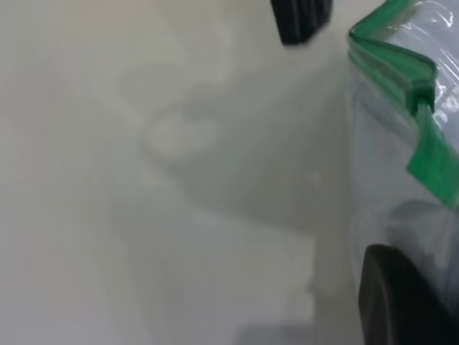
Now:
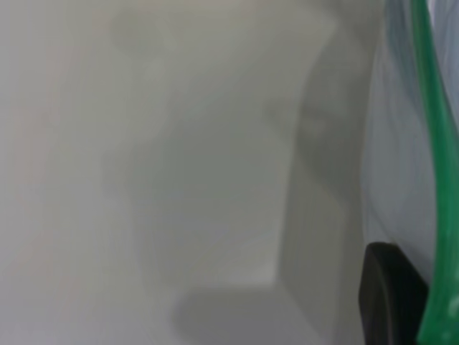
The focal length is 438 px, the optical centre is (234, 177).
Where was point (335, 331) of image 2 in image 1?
out of view
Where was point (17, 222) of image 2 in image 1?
out of view
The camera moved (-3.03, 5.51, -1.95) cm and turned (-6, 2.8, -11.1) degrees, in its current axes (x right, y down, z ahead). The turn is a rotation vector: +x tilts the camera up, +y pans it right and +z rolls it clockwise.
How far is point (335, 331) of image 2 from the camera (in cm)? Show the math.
Match in image 1: out of view, so can't triangulate
Depth by eye ≈ 21.4 cm
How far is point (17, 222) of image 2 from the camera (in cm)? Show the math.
Match in image 1: out of view, so can't triangulate
Depth by eye ≈ 22.9 cm
